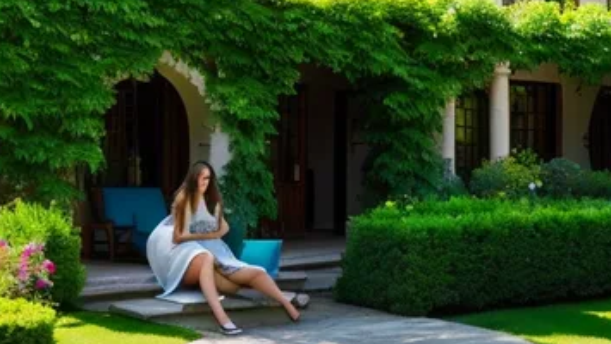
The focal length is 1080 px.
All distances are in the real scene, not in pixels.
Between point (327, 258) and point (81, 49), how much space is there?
4451 mm

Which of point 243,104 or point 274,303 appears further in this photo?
point 243,104

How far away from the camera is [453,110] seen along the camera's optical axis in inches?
671

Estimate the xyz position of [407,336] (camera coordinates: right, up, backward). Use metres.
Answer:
(0.99, -1.60, -10.56)

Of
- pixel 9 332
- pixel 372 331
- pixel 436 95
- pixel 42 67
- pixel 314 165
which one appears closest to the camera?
pixel 9 332

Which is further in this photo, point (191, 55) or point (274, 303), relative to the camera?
point (191, 55)

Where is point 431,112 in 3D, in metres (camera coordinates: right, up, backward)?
(1.87, 0.88, -15.98)

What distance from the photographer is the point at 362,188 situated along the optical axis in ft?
60.1

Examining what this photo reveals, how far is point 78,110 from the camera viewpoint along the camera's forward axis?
13.2 m

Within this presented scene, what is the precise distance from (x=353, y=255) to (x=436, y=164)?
13.4 feet

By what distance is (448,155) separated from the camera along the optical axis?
16777mm

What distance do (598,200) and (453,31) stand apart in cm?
333

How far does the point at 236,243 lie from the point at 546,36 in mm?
7249

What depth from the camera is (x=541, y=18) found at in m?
17.1

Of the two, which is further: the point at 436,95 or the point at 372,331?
the point at 436,95

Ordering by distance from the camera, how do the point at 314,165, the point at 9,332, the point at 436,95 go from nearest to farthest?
the point at 9,332 → the point at 436,95 → the point at 314,165

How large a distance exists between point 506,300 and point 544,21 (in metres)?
6.08

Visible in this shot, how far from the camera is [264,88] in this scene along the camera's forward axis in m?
14.7

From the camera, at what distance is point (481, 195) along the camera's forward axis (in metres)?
16.2

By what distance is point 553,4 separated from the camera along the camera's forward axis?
56.8ft

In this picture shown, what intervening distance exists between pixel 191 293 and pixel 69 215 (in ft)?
8.12

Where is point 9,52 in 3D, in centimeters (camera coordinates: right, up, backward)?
(-343, 140, -1285)

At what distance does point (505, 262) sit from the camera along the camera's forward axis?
12.5 m
